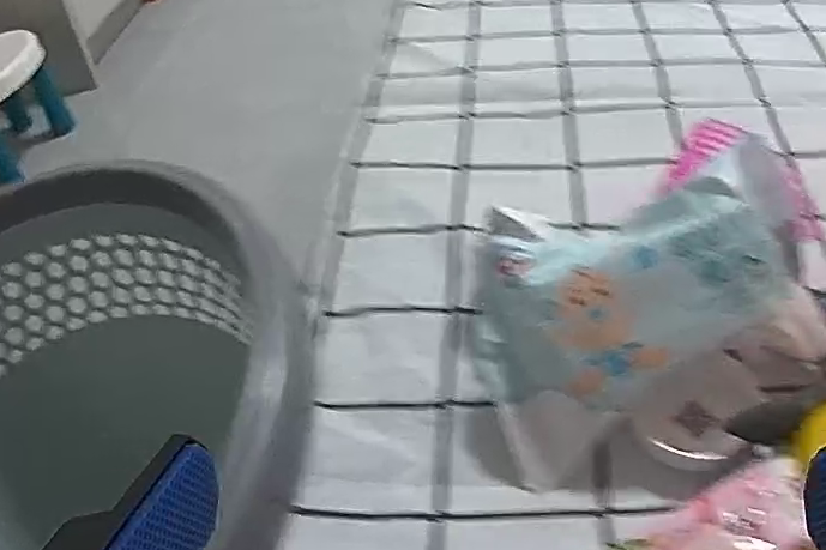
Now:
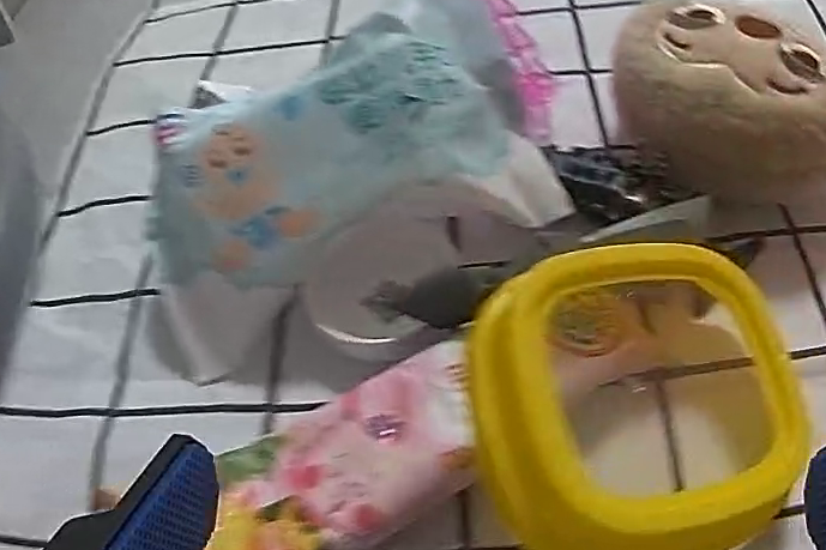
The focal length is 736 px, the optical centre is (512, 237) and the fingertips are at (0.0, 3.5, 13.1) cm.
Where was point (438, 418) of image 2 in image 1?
[782, 518]
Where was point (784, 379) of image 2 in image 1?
out of view
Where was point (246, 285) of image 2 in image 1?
[596, 408]
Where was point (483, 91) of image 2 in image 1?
[778, 246]
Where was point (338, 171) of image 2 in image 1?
[689, 317]
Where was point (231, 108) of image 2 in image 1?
[575, 248]
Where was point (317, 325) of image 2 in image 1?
[650, 441]
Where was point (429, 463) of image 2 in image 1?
out of view
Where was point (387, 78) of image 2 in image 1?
[730, 239]
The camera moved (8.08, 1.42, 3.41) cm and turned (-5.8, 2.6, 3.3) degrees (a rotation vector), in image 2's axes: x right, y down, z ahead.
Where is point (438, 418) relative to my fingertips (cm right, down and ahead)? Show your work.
In image 1: (782, 518)
Lens distortion: too large to triangulate
Estimated depth ~ 14.5 cm
Right of the camera = (x - centre x) * depth / focal length = (438 - 512) * 14.5 / 736 = -1.5 cm
Down from the camera = (y - centre y) * depth / focal length = (418 - 237) * 14.5 / 736 = 3.6 cm
From the fingertips = (right, down, depth) - fingertips = (-1.5, 3.6, 14.5) - (0.0, 3.5, 13.1) = (-1.5, 0.1, 1.4) cm
Between the fingers? maybe
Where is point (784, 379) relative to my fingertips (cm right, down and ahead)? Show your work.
In image 1: out of view, so can't triangulate
Estimated depth ~ 14.6 cm
Right of the camera ~ 5.7 cm
Down from the camera ~ 3.0 cm
From the fingertips = (right, down, depth) - fingertips = (5.7, 3.0, 14.6) - (0.0, 3.5, 13.1) = (5.7, -0.5, 1.5) cm
Between the fingers? no
